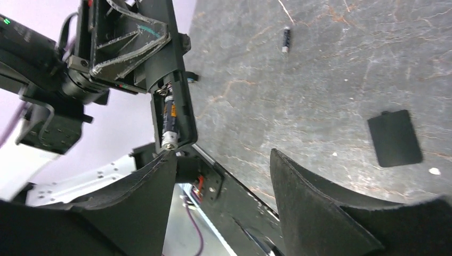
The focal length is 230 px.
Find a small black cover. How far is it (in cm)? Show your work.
Position in the image: (397, 149)
Opposite edges: (387, 112), (402, 165)
Span in pixels = √((402 - 387)² + (165 - 112)²) = 55 px
Real span ≈ 5.8 cm
Depth = focal length · real span / span in pixels = 230 · 5.8 / 55 = 24.3 cm
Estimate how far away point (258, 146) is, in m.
0.407
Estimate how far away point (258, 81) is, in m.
0.426
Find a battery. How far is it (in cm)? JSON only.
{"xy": [286, 41], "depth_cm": 37.4}
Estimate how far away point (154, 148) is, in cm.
46.8
